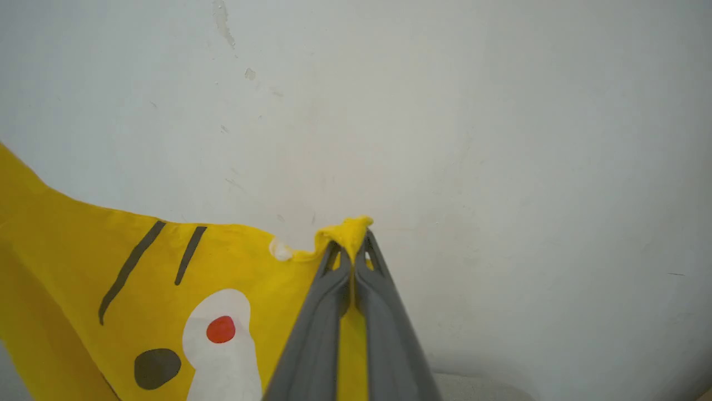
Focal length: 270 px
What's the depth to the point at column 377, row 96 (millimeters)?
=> 404 millimeters
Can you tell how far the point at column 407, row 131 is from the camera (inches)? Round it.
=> 17 inches
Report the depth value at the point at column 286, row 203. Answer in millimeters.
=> 499 millimeters
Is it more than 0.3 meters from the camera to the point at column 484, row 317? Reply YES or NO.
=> YES
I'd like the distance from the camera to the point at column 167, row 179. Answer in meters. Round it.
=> 0.51 meters
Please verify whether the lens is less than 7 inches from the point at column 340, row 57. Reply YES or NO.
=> NO
